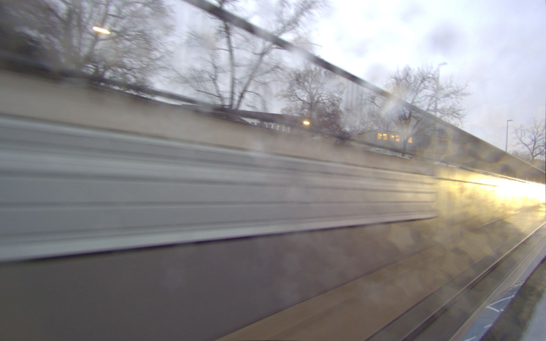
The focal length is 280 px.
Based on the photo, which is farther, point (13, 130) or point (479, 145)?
point (479, 145)

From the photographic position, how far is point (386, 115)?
40.3 metres

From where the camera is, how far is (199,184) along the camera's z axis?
7.63ft

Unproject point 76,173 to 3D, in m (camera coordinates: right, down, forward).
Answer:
(-1.20, 0.04, 1.76)

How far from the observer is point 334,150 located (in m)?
18.0

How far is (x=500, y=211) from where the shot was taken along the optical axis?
28.8 feet

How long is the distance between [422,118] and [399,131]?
32.5ft

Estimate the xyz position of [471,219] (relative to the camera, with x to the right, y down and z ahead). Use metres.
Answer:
(5.01, 1.24, 6.98)

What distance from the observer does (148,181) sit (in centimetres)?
204

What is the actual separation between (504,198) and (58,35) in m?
11.8

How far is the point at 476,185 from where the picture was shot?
23.6 ft

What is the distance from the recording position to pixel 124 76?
204cm

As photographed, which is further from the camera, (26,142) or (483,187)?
(483,187)

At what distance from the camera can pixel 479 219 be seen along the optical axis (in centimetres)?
743

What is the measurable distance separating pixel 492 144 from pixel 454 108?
30.6 metres

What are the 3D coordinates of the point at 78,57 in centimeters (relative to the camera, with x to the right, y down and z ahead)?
(-118, -66, 175)

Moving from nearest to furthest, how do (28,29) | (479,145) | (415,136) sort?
1. (28,29)
2. (479,145)
3. (415,136)

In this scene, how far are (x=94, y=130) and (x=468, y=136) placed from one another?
8.39 metres

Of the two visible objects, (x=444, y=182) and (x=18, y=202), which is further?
(x=444, y=182)

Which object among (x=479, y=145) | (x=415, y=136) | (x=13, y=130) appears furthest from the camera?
(x=415, y=136)

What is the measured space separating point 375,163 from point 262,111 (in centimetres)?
1248

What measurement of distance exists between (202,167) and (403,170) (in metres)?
24.4

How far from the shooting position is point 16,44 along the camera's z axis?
1.63m
